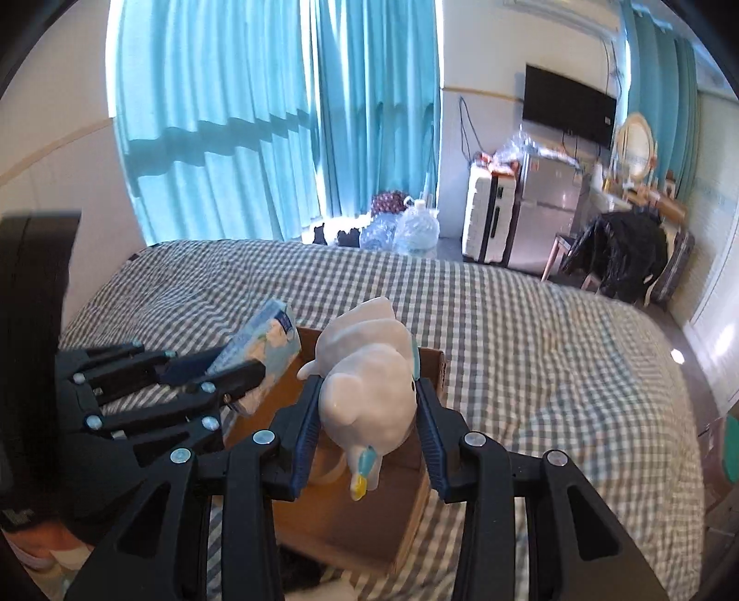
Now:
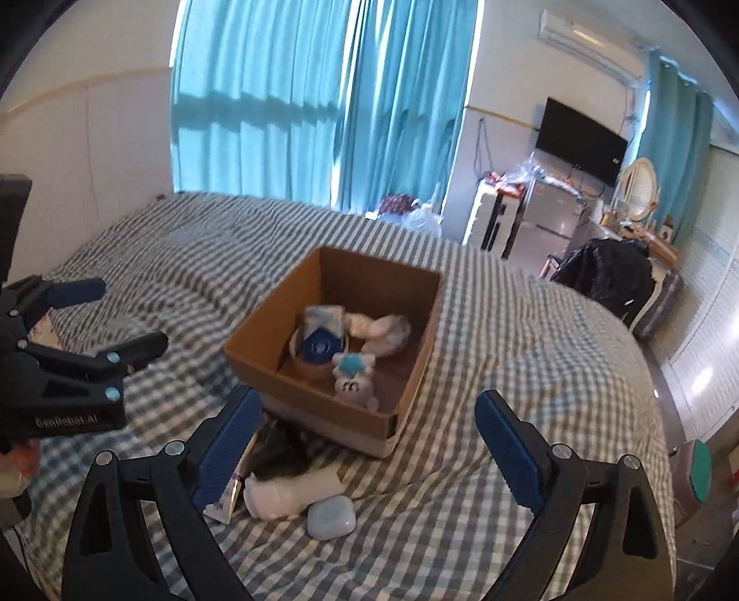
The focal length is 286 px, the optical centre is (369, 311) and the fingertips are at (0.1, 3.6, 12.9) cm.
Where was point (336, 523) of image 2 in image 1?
out of view
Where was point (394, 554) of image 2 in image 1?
out of view
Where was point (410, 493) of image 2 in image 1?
[425, 595]
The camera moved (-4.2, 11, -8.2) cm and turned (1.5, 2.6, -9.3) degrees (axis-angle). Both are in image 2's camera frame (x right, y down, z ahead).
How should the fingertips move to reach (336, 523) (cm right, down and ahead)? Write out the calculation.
Match in image 1: out of view, so can't triangulate
Depth ~ 21.3 cm
Right of the camera ~ -3.1 cm
Down from the camera ~ 20.0 cm
Offset = (right, down, depth) - fingertips = (-3.1, 20.0, 21.3) - (0.1, 3.6, 12.9) = (-3.2, 16.4, 8.4) cm
Would the fingertips close on that exact spot? no
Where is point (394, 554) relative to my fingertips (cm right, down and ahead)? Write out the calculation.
Match in image 1: out of view, so can't triangulate
Depth ~ 17.8 cm
Right of the camera ~ 2.1 cm
Down from the camera ~ 20.8 cm
Offset = (right, down, depth) - fingertips = (2.1, 20.8, 17.8) - (0.1, 3.6, 12.9) = (2.0, 17.2, 4.9) cm
Would the fingertips close on that exact spot? no
